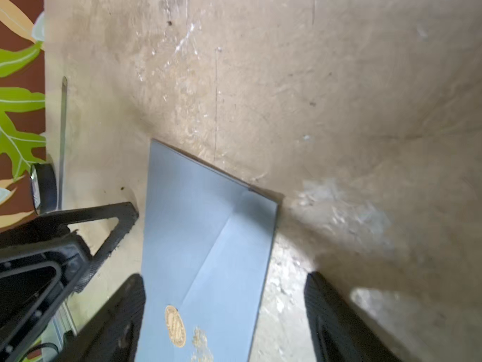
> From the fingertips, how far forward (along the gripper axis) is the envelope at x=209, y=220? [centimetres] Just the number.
4.2
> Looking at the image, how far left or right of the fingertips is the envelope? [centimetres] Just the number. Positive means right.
-0.9
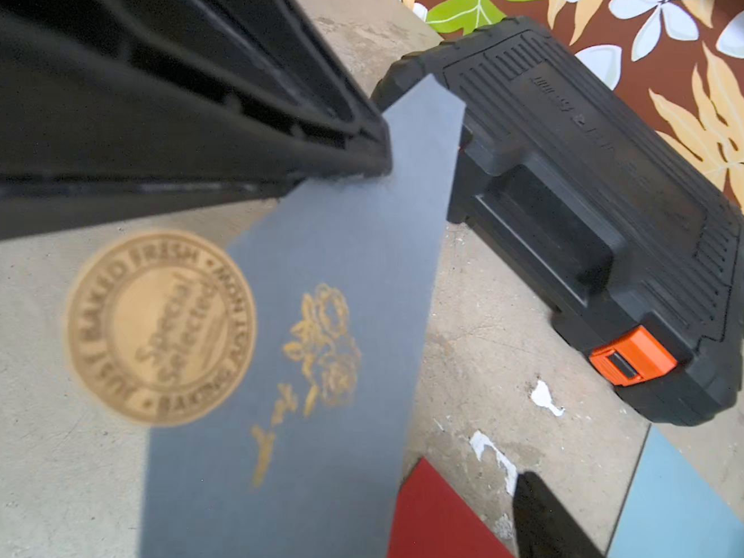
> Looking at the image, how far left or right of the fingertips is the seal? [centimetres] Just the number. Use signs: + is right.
-4.1
